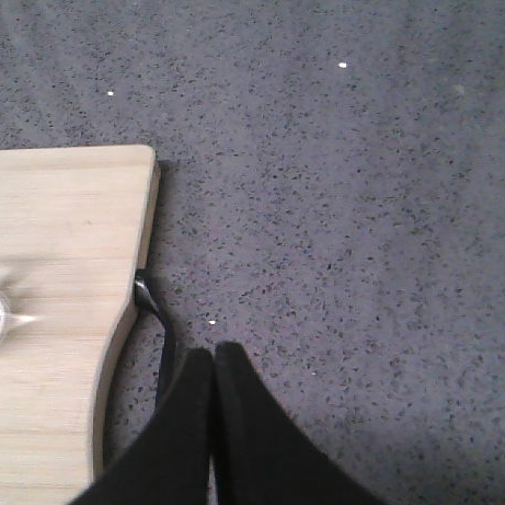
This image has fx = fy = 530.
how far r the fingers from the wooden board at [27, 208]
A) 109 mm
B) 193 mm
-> B)
